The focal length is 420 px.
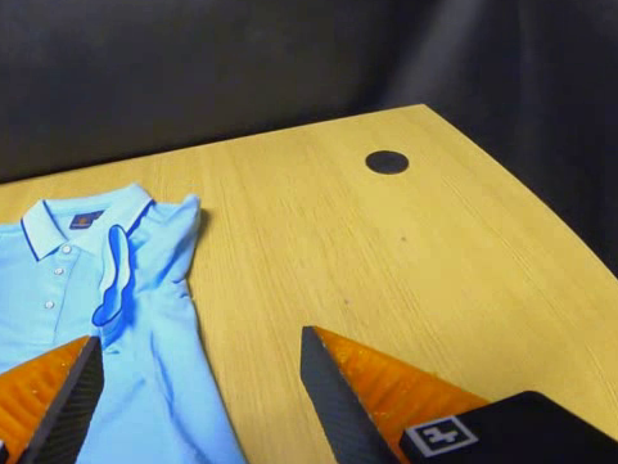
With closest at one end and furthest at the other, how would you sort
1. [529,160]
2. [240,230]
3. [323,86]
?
[240,230], [323,86], [529,160]

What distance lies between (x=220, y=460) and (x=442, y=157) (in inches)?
18.34

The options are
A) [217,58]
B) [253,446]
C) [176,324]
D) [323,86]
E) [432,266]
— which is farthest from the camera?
[323,86]

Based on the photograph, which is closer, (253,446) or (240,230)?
(253,446)

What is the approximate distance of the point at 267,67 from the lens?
1.698ft

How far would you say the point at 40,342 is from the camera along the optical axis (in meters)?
0.305

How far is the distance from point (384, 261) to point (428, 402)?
11.53 inches

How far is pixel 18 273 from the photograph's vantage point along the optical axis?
361mm

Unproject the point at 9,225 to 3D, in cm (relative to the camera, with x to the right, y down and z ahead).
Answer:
(-37.6, 0.5, 42.3)

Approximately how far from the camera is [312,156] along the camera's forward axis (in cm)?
54.4

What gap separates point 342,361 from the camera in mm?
131

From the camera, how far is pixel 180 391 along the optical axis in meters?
0.283

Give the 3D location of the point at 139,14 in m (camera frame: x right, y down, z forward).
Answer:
(-0.194, -0.297, 0.398)

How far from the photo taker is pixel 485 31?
0.601 m

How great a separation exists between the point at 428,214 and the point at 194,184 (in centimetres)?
28.9

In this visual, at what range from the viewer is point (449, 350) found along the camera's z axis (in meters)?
0.315

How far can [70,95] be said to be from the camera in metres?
0.445

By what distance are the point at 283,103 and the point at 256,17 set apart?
0.153 m

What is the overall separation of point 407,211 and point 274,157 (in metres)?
0.206

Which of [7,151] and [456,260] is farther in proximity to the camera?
[7,151]

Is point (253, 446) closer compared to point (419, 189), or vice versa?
point (253, 446)

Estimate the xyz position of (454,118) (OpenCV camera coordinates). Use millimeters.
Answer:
(283, -221, 712)

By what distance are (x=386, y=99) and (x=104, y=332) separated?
559 millimetres
